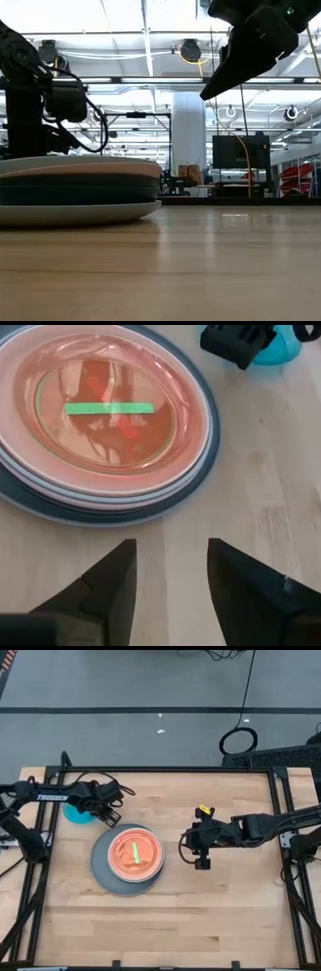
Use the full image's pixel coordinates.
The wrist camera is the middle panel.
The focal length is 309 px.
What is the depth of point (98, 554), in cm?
25.5
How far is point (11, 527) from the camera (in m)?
0.247
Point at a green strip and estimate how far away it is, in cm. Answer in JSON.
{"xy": [106, 410], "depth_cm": 26.3}
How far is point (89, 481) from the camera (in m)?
0.213
